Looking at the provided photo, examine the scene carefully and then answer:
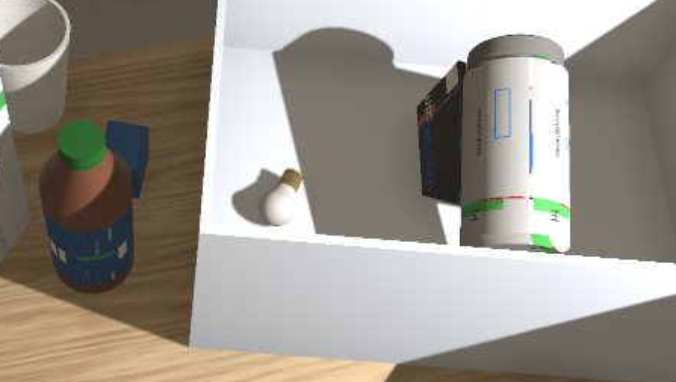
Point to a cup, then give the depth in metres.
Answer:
(26, 41), 0.748 metres

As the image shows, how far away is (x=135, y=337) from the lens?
0.677m

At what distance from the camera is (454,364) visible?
0.704 meters

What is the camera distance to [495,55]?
684 millimetres

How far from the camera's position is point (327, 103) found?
0.824 m

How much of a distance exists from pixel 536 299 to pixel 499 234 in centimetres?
5.1

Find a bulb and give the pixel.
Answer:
(280, 200)

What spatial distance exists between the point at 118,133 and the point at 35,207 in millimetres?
90

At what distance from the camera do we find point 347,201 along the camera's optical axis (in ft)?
2.531

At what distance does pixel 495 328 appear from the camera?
2.132 ft

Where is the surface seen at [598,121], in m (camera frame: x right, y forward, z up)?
(0.230, 0.864, 0.061)

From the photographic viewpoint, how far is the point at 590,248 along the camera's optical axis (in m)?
0.787

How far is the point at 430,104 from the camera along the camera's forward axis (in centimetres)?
78.9

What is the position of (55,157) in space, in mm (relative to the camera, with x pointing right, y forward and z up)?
(-186, 599, 22)

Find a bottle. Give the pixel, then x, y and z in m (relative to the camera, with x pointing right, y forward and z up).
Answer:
[88, 210], at (-0.163, 0.597, -0.013)
